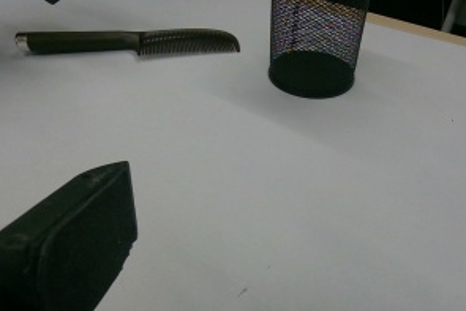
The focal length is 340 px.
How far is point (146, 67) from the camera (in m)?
0.336
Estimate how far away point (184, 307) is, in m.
0.166
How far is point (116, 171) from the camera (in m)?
0.077
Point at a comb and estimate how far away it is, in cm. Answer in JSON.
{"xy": [125, 40], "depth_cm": 35.5}
